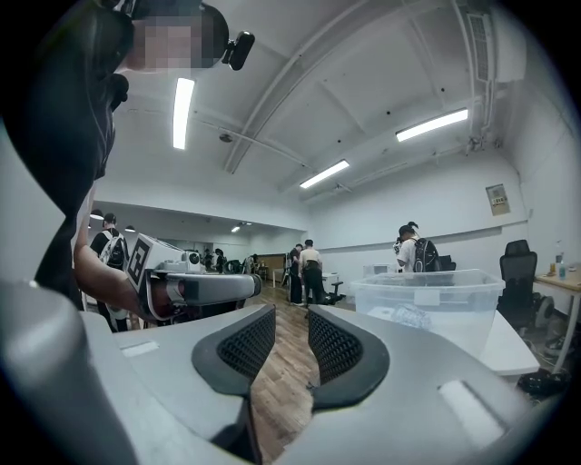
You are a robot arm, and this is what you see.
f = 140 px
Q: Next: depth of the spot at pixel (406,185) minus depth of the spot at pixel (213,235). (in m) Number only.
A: -2.7
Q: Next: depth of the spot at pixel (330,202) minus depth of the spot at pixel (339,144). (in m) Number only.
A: 1.7
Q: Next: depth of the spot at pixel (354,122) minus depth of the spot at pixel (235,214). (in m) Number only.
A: -1.4
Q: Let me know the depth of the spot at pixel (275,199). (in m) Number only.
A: 4.0
